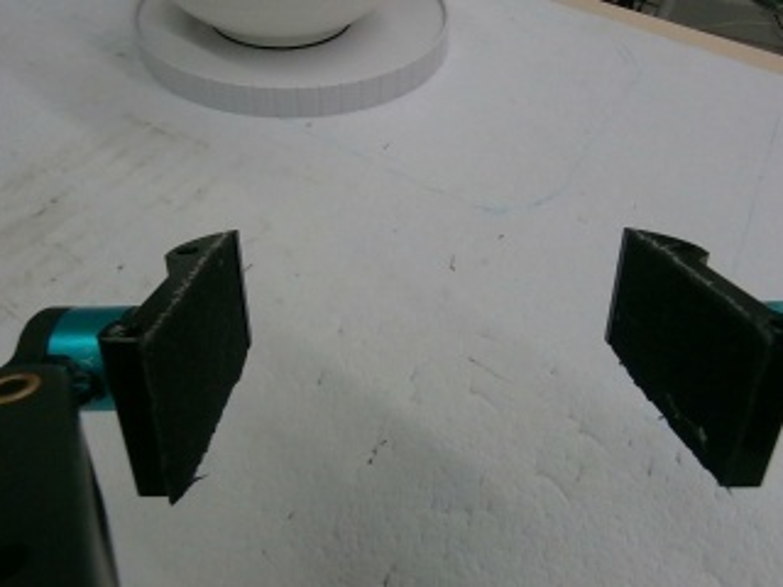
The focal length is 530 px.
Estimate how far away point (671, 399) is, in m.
0.090
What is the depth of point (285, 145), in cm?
23.2
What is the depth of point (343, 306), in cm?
17.8
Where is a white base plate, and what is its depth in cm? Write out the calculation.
Position in the image: (348, 74)
Opposite edges: (145, 58), (441, 58)
Span in the image = 441 - 145 = 296 px
True span: about 14.6 cm
Depth = focal length * true span / span in the image = 530 * 14.6 / 296 = 26.1 cm
